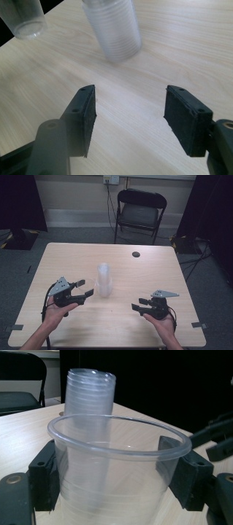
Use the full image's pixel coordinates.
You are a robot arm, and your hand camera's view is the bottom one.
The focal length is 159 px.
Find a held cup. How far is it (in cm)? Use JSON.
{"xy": [111, 480], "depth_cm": 6.2}
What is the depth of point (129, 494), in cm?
6.5
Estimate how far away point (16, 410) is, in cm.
104.9
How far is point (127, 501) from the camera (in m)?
0.07
